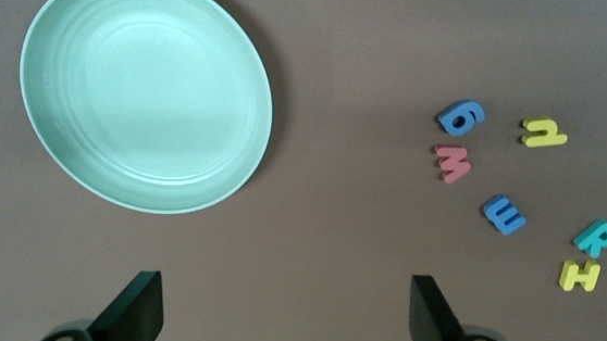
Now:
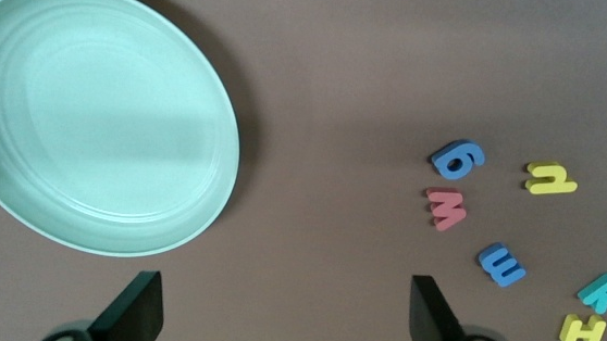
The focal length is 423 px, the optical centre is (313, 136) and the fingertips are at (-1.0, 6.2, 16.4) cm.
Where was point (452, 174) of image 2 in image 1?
[457, 130]
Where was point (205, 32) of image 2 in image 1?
[241, 11]
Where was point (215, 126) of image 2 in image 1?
[250, 93]
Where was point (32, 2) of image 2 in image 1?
out of view
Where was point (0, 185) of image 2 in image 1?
[63, 153]
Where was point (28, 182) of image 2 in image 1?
[85, 151]
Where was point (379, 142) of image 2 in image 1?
[392, 106]
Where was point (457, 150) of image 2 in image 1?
[460, 108]
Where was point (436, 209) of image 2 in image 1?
[444, 163]
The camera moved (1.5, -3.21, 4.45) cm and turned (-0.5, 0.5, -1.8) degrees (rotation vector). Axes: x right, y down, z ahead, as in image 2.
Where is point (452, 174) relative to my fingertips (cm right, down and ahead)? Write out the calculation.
In image 1: (457, 130)
Lens distortion: small
With the camera's turn undone = (457, 130) rotated by (0.5, -0.5, 1.8) degrees = (453, 131)
Shift in y = 131 − 174 = -43 px
Pixels from centre = 131 − 136 = -5 px
Depth = (focal length × move down − pixels from centre × move ahead) ÷ shift = (423 × (-3.21) − (-5) × 4.45) ÷ (-43) = (-1357.83 − (-22.25)) ÷ (-43) = -1335.58 ÷ (-43) = 31.1 cm
Right of the camera = (x − centre x) × depth ÷ focal length = (452 − 313) × 31.1 ÷ 423 = 10.2 cm
Down from the camera = (y − centre y) × depth ÷ focal length = (174 − 136) × 31.1 ÷ 423 = 2.8 cm
From the fingertips = (right, down, depth) − fingertips = (10.2, 2.8, 31.1) − (-1.0, 6.2, 16.4) = (11.2, -3.4, 14.7) cm
Would closing now pinch that exact spot? no
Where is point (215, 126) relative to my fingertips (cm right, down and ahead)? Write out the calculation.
In image 1: (250, 93)
Lens distortion: small
With the camera's turn undone = (250, 93) rotated by (0.5, -0.5, 1.8) degrees = (248, 87)
Shift in y = 87 − 126 = -39 px
Pixels from centre = 87 − 136 = -49 px
Depth = (focal length × move down − pixels from centre × move ahead) ÷ shift = (423 × (-3.21) − (-49) × 4.45) ÷ (-39) = (-1357.83 − (-218.05)) ÷ (-39) = -1139.78 ÷ (-39) = 29.2 cm
Right of the camera = (x − centre x) × depth ÷ focal length = (215 − 313) × 29.2 ÷ 423 = -6.8 cm
Down from the camera = (y − centre y) × depth ÷ focal length = (126 − 136) × 29.2 ÷ 423 = -0.7 cm
From the fingertips = (right, down, depth) − fingertips = (-6.8, -0.7, 29.2) − (-1.0, 6.2, 16.4) = (-5.8, -6.9, 12.8) cm
Would closing now pinch that exact spot? no
